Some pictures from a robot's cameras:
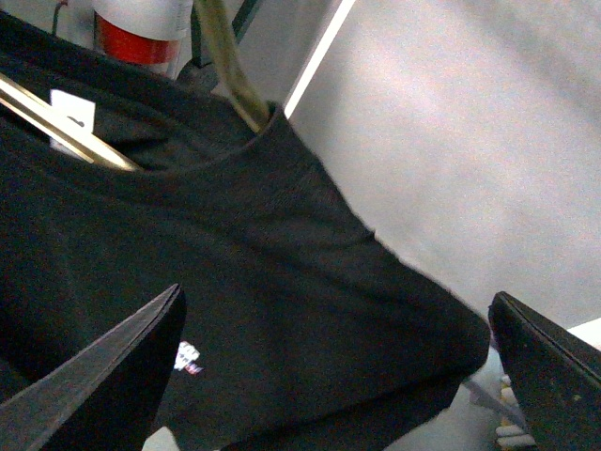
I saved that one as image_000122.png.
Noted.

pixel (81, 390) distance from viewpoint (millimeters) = 62
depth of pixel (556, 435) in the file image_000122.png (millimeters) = 78
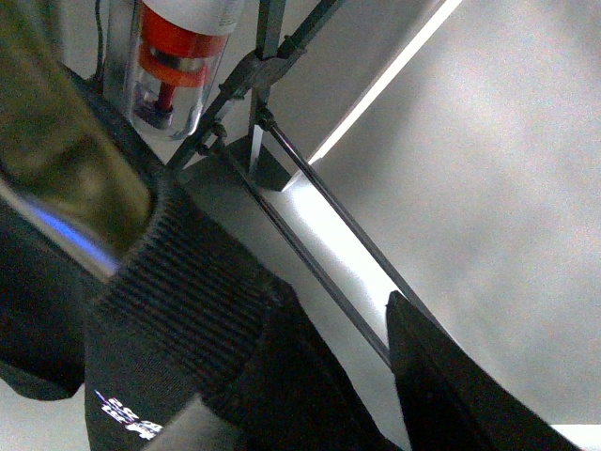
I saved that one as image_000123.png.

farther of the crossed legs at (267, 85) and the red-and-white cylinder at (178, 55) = crossed legs
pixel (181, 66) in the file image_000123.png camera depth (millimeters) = 397
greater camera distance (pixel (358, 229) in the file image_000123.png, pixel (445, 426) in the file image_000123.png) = pixel (358, 229) in the file image_000123.png
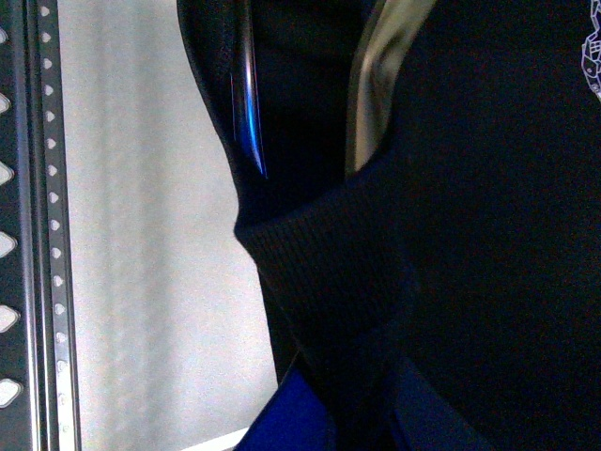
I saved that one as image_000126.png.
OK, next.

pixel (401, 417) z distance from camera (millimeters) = 63
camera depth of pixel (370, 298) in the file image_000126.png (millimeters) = 69
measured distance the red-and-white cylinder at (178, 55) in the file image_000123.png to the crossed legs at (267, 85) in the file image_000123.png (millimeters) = 471
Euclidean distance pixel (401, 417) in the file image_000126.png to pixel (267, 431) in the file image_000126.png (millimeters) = 23
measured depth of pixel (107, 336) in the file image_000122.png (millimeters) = 73
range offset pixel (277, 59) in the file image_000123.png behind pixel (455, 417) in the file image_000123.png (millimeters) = 678
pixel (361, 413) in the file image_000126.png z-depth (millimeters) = 68
